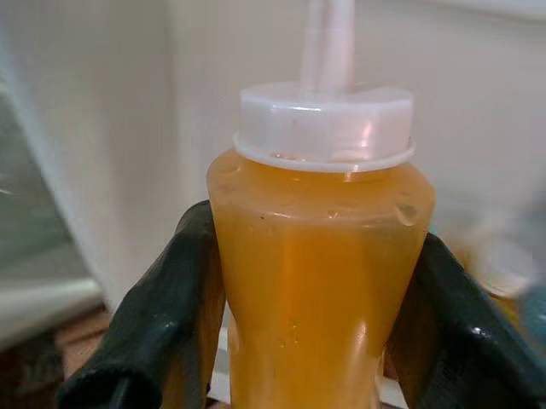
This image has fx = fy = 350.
Find the depth of the spot at pixel [313, 363].
It's about 2.8 inches away.

Where in the image can you see an orange sauce bottle? Answer 'N/A' if you can't see it.
[320, 282]

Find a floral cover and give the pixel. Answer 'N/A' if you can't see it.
N/A

